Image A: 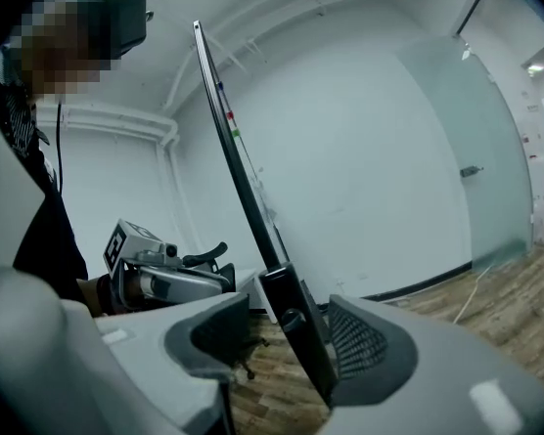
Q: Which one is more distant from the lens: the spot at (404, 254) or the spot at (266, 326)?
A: Probably the spot at (266, 326).
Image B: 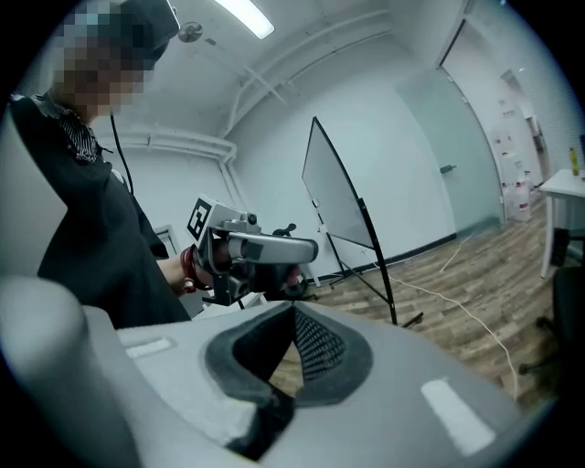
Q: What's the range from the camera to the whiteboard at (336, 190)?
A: It's 1.01 m away.
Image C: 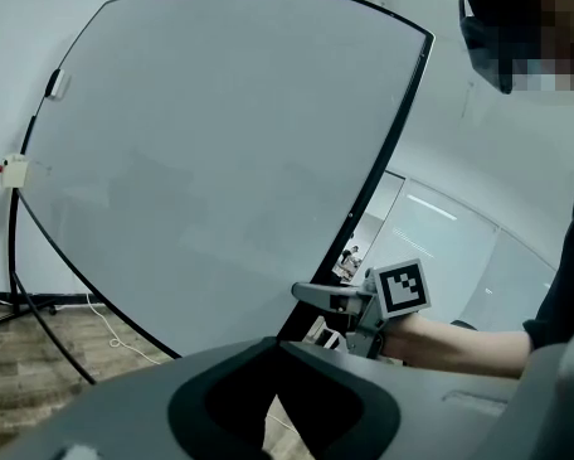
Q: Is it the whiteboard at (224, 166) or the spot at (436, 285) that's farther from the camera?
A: Looks like the spot at (436, 285).
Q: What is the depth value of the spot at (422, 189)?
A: Its depth is about 2.13 m.
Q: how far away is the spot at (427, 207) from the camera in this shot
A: Approximately 2.06 m.
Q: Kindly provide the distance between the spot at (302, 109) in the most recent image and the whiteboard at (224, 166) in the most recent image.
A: I'd say 0.18 m.
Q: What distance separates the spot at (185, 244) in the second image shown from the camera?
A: The depth is 1.27 m.
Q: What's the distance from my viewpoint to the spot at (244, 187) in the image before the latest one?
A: 2.38 m.
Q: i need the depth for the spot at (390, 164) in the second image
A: Around 1.49 m.
